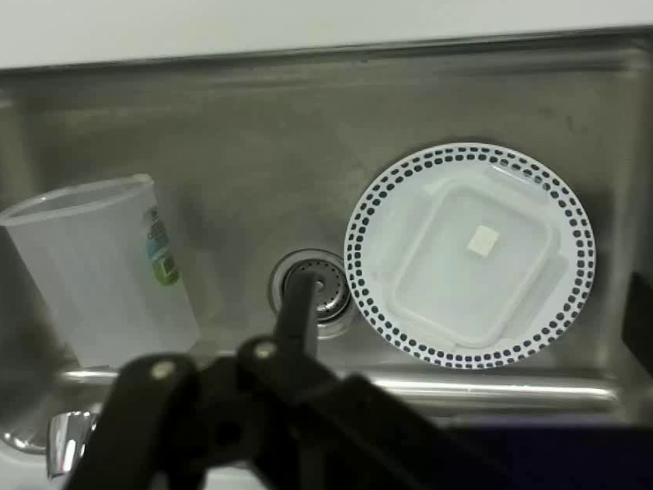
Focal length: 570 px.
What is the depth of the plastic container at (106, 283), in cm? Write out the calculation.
True size ≈ 15.7 cm
Edge pixels: (41, 295), (171, 255)
Apparent size = sqrt((171 - 41)^2 + (295 - 255)^2) = 136 px
Distance = focal length * true size / apparent size = 570 * 15.7 / 136 = 65.8 cm
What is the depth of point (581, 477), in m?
0.084
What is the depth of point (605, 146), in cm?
56.1
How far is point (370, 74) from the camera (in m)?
0.570
